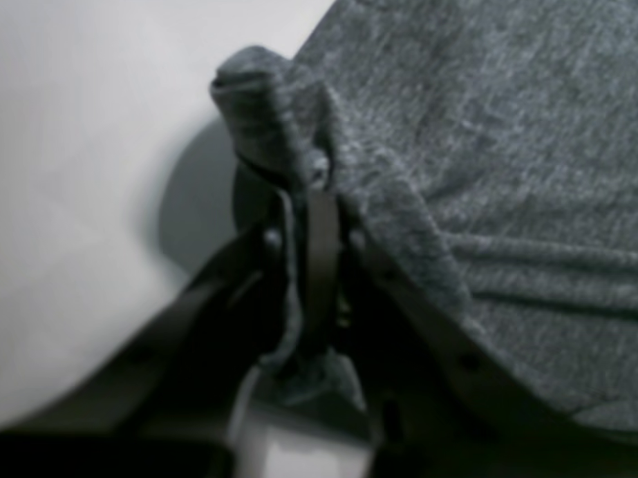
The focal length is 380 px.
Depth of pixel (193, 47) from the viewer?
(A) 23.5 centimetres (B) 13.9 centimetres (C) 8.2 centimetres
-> B
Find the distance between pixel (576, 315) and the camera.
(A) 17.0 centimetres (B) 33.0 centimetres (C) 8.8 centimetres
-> A
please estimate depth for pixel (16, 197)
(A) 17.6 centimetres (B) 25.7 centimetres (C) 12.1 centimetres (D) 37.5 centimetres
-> C
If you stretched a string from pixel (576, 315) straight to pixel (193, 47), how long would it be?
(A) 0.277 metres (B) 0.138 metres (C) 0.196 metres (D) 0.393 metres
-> C
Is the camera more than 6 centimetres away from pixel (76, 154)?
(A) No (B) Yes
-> B
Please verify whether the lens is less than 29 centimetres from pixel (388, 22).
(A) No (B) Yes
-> B
